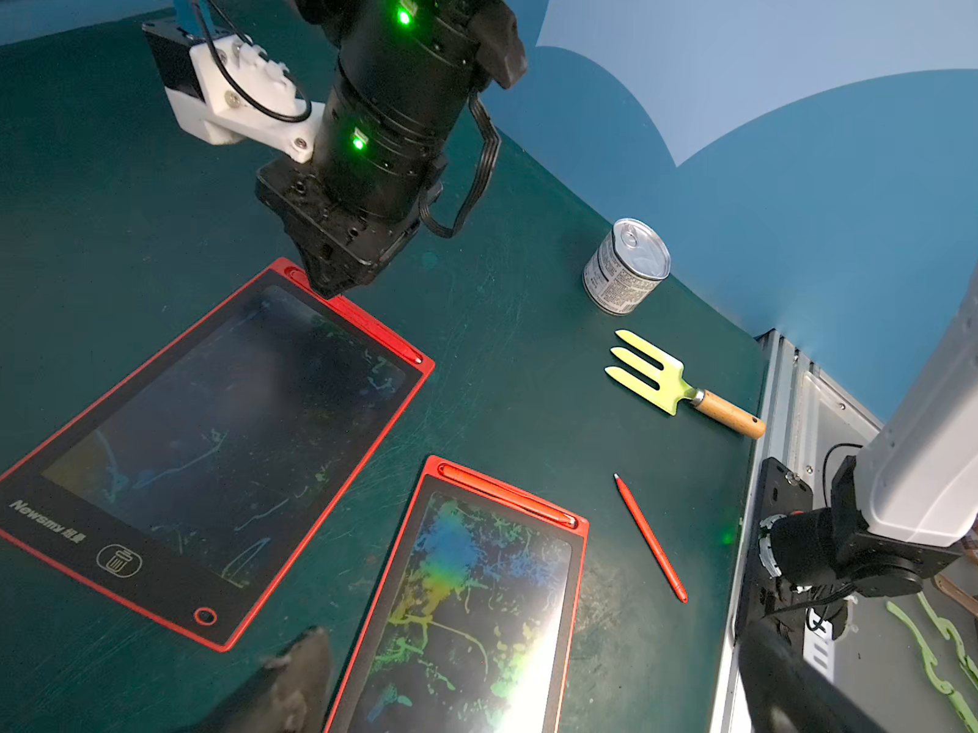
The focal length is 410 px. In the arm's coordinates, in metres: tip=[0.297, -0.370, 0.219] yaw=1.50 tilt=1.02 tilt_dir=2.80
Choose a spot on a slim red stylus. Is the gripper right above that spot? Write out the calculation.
Slim red stylus: pixel (626, 495)
Going straight down, the gripper lands at: (408, 630)
Gap right in the picture: about 0.174 m
Gap up in the picture: about 0.100 m
Picture right, in the arm's axes = (cos(yaw), sin(yaw)) = (cos(1.50), sin(1.50)) = (0.071, 0.997)
Picture up, in the arm's axes = (-sin(yaw), cos(yaw)) = (-0.997, 0.071)
Move = gap right * picture right + gap up * picture up = 0.174 * (0.071, 0.997) + 0.100 * (-0.997, 0.071) = (-0.087, 0.181) m
New position = tip + move = (0.297, -0.370) + (-0.087, 0.181) = (0.210, -0.189) m
Distance to move = sqrt((-0.087)^2 + 0.181^2) = 0.201 m
Lined up (within 0.02 m)? 0.201 >= 0.02, so no
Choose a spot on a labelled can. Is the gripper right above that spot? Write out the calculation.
Labelled can: pixel (626, 268)
Going straight down, the gripper lands at: (408, 630)
Gap right in the picture: about 0.159 m
Gap up in the picture: about 0.294 m
Picture right, in the arm's axes = (cos(yaw), sin(yaw)) = (cos(1.50), sin(1.50)) = (0.071, 0.997)
Picture up, in the arm's axes = (-sin(yaw), cos(yaw)) = (-0.997, 0.071)
Move = gap right * picture right + gap up * picture up = 0.159 * (0.071, 0.997) + 0.294 * (-0.997, 0.071) = (-0.282, 0.179) m
New position = tip + move = (0.297, -0.370) + (-0.282, 0.179) = (0.015, -0.191) m
Distance to move = sqrt((-0.282)^2 + 0.179^2) = 0.334 m
Lined up (within 0.02 m)? 0.334 >= 0.02, so no
